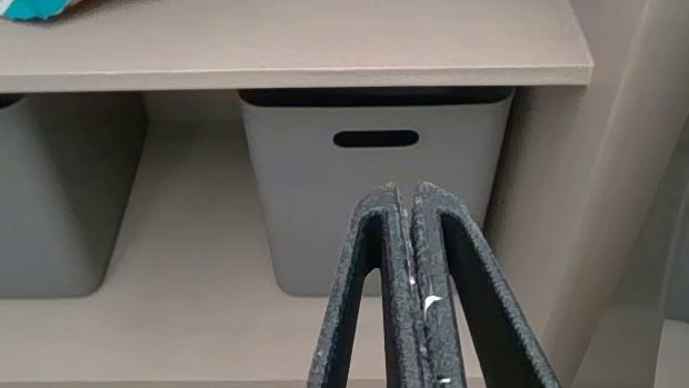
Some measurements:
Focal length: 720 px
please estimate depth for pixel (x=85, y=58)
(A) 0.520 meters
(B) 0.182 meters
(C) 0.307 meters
A
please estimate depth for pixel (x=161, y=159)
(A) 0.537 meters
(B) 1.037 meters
B
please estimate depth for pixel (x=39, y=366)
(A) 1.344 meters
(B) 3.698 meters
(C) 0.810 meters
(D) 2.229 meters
C
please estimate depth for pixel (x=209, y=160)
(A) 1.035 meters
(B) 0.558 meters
A
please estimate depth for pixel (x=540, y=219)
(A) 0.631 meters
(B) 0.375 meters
A
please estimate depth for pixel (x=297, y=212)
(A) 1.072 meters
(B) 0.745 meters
B
